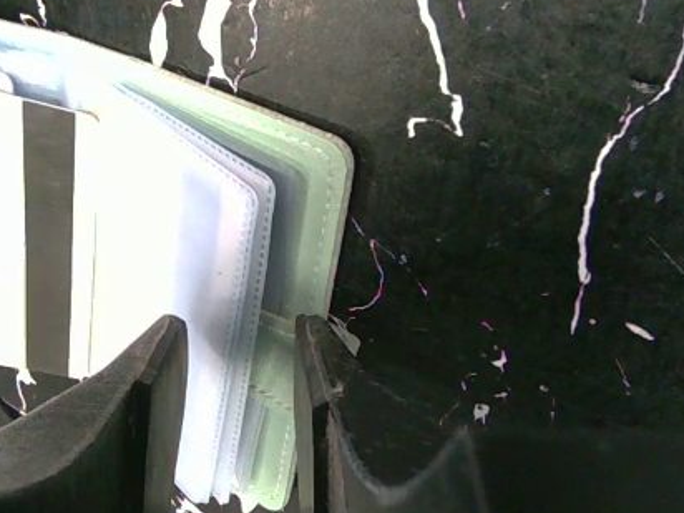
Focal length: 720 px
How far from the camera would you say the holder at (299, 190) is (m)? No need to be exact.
0.14 m.

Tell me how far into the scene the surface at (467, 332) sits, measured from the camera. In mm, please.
138 mm.

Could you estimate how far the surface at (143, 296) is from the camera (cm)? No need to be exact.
17 cm.

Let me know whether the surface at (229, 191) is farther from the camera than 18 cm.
Nope.

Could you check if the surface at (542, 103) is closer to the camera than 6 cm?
Nope.

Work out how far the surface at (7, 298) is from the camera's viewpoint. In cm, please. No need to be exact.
19 cm.

